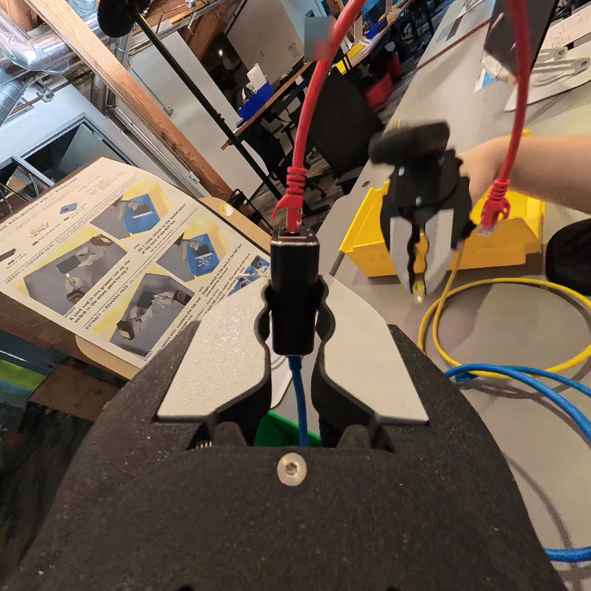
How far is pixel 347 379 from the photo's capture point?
0.236 ft

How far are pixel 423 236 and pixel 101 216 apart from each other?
537mm

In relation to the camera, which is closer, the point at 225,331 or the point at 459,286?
the point at 225,331

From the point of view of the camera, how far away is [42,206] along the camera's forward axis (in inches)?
16.28

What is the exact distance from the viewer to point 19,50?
79.37 inches

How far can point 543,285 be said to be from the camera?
0.337 meters

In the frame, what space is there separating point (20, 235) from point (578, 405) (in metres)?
0.749

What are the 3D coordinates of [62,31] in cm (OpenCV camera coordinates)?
(-192.1, -218.3, 204.8)

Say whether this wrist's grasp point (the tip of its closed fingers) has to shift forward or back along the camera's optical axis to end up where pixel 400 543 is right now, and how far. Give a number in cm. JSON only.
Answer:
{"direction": "back", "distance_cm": 10.3}

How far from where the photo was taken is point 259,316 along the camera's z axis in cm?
9.7

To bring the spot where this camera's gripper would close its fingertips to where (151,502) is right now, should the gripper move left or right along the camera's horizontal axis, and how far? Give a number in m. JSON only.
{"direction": "left", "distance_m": 0.024}

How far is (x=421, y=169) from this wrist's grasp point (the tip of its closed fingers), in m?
0.229

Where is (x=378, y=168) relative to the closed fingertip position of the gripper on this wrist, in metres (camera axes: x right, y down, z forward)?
(0.321, -0.484, 0.815)

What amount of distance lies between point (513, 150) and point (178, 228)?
448 millimetres

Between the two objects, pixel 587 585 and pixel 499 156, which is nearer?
pixel 587 585

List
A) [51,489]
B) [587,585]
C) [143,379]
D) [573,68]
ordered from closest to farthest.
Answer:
1. [143,379]
2. [587,585]
3. [573,68]
4. [51,489]

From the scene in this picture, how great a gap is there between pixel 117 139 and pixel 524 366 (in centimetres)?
465.6

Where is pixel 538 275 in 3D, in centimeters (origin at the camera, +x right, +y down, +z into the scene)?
(34.3, -2.8, 34.9)

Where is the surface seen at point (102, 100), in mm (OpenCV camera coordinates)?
(-2578, -2607, 3309)

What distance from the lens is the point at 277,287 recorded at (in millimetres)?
112

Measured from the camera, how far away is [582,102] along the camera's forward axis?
541 mm

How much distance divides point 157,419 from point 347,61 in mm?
4268

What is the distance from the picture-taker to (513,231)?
328 millimetres

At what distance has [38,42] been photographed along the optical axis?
2.094 m

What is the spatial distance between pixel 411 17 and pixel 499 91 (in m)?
5.806

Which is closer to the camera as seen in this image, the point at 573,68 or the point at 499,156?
the point at 499,156

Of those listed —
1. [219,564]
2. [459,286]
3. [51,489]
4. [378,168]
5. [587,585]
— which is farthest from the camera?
[51,489]
